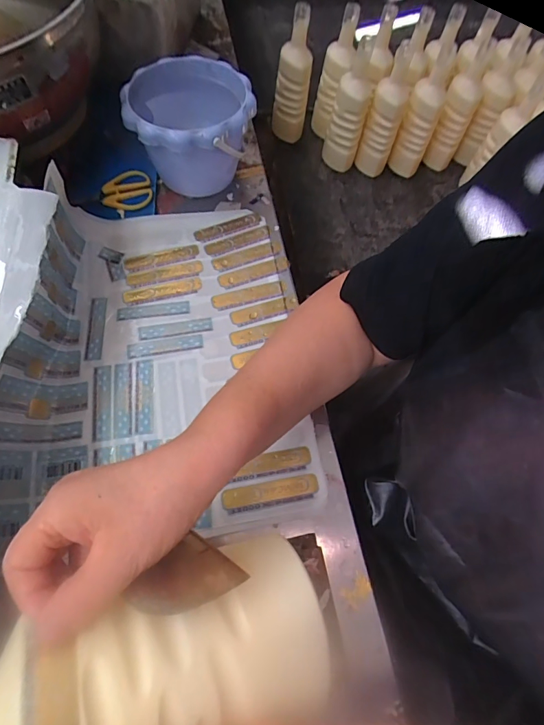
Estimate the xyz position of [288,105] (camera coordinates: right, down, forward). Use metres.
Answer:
(0.039, -0.602, 0.945)

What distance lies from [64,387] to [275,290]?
10.36 inches

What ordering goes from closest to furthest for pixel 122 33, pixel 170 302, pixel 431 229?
1. pixel 431 229
2. pixel 170 302
3. pixel 122 33

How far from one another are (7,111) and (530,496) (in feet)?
1.753

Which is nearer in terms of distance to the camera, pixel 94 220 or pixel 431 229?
pixel 431 229

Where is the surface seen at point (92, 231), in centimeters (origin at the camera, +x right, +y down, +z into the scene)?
(-22.5, -16.5, 50.5)

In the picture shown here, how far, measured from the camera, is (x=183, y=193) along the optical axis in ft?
1.818

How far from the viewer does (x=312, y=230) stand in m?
0.857

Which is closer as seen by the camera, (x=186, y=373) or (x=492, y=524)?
(x=492, y=524)

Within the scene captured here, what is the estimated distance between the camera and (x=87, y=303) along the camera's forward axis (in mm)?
478

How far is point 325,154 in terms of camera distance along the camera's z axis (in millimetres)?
1003

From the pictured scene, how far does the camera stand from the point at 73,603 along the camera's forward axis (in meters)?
0.205

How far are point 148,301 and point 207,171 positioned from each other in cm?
18.1

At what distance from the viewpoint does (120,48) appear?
0.580m

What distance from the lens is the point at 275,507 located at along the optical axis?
39.2cm

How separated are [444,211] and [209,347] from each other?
0.273 meters

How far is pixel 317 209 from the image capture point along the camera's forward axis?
878mm

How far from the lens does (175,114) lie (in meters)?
0.561

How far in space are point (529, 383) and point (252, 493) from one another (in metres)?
0.262

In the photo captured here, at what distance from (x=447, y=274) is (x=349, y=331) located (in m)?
0.085

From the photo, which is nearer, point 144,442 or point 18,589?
point 18,589

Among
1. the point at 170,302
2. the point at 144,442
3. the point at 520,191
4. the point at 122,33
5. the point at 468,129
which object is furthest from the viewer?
the point at 468,129

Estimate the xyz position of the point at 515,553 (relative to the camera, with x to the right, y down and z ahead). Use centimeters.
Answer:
(14.1, 11.1, 23.5)
